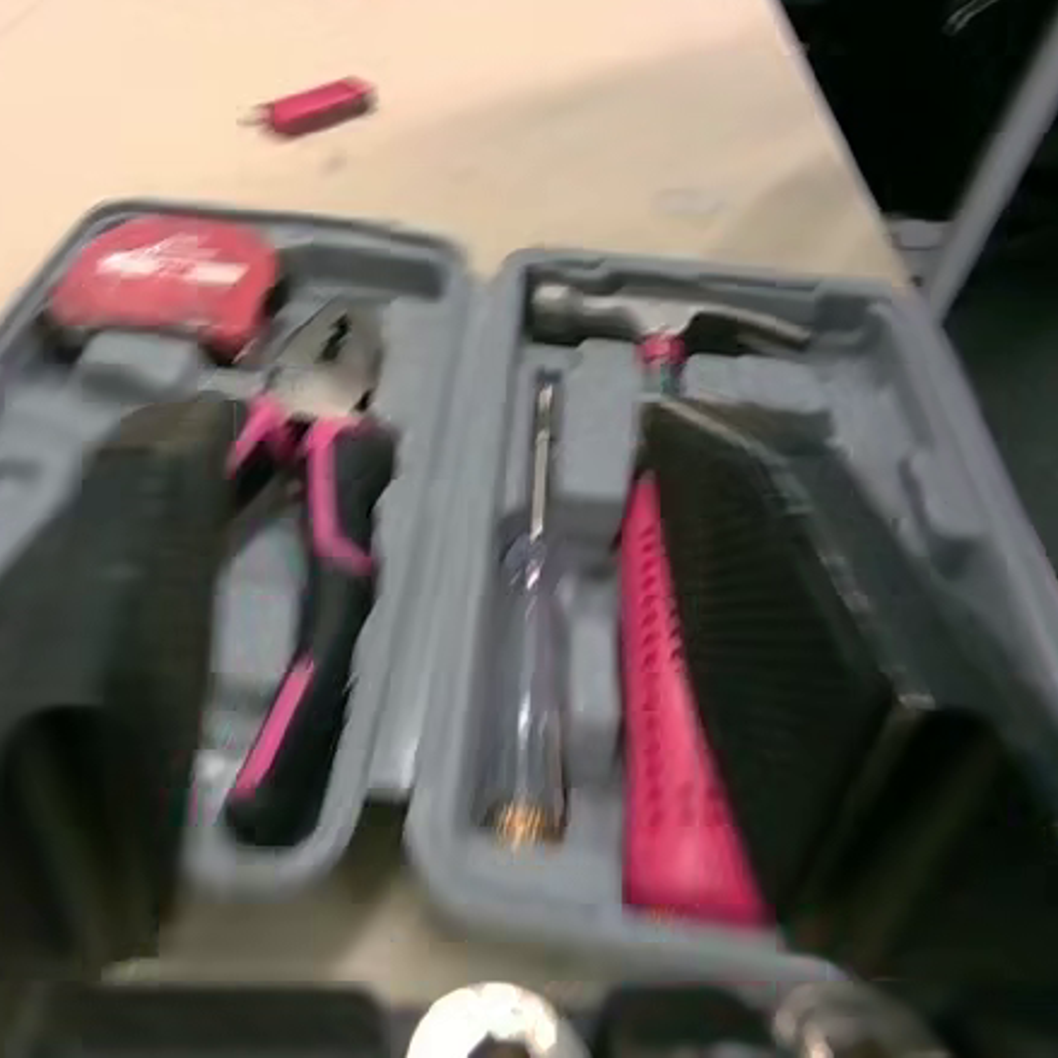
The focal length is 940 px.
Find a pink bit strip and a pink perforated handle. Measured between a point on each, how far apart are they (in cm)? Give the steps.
Pink bit strip: pixel (259, 762), depth ≈ 15.8 cm
Pink perforated handle: pixel (683, 847), depth ≈ 14.8 cm
Gap across the image ≈ 6.9 cm
Depth gap = 15.8 - 14.8 = 1.0 cm
Straight-line distance = sqrt(gap across the image^2 + depth gap^2) = sqrt(6.9^2 + 1.0^2) = 7.0 cm
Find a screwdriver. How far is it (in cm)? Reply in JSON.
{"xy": [526, 810], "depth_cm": 16.5}
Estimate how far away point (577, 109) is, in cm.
39.7
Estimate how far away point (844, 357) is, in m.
0.262
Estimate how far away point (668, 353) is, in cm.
24.5
